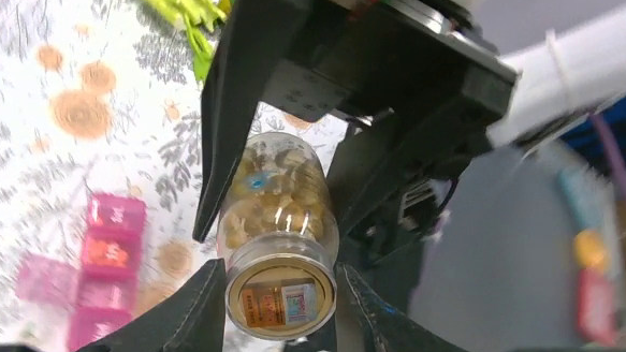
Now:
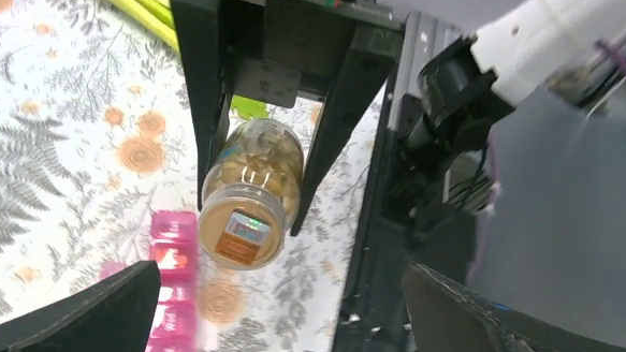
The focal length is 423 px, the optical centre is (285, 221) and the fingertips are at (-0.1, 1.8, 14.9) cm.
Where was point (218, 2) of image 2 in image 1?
out of view
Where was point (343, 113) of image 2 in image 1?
[409, 159]
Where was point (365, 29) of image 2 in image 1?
[478, 73]
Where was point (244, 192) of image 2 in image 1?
[289, 247]
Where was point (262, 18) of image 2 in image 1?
[339, 23]
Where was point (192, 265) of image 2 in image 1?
[133, 264]
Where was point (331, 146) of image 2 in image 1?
[381, 191]
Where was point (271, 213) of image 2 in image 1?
[323, 270]
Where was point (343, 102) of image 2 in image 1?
[416, 148]
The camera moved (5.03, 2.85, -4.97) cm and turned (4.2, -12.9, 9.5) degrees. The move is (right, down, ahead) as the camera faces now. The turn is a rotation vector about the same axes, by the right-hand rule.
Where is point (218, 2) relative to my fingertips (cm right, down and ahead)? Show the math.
Match in image 1: out of view, so can't triangulate
Depth by eye ≈ 17.2 cm
Right of the camera = (x - centre x) · depth / focal length = (218 - 285) · 17.2 / 423 = -2.7 cm
Down from the camera = (y - centre y) · depth / focal length = (2 - 221) · 17.2 / 423 = -8.9 cm
Offset = (right, down, depth) - fingertips = (-2.7, -8.9, 17.2) - (-0.1, 1.8, 14.9) = (-2.6, -10.7, 2.3) cm
Would closing now pinch that exact spot? no
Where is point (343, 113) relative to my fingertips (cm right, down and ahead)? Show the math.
Match in image 1: (409, 159)
Lens distortion: small
Corrected for the turn = (409, 159) rotated by (-4.2, 12.9, -9.5) degrees = (508, 156)
Shift in x = 508 - 343 = 165 px
Pixels from centre = 508 - 285 = 223 px
Depth = (focal length · move right - pixels from centre · move ahead) / shift = (423 · 5.03 - 223 · (-4.97)) / 165 = (2127.69 - (-1108.31)) / 165 = 3236 / 165 = 19.6 cm
Right of the camera = (x - centre x) · depth / focal length = (343 - 285) · 19.6 / 423 = 2.7 cm
Down from the camera = (y - centre y) · depth / focal length = (113 - 221) · 19.6 / 423 = -5.0 cm
Offset = (right, down, depth) - fingertips = (2.7, -5.0, 19.6) - (-0.1, 1.8, 14.9) = (2.8, -6.8, 4.7) cm
Would closing now pinch that exact spot? no
